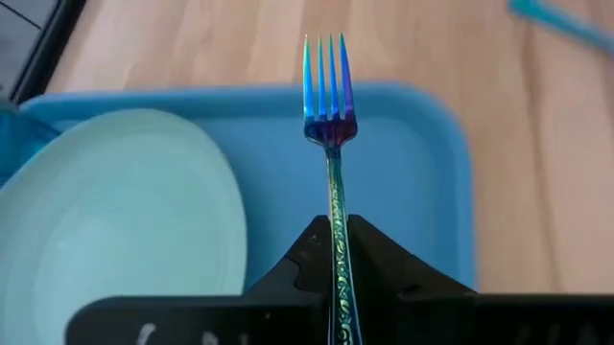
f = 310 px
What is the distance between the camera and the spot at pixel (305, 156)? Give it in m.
~0.256 meters.
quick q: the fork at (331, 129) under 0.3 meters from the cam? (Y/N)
Y.
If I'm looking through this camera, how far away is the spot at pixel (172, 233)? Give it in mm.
~255 millimeters.
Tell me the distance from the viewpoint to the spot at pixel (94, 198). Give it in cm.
~28.4 centimeters.
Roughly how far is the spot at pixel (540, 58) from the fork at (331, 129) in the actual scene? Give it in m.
~0.226 meters.
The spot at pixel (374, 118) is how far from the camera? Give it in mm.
~254 millimeters.
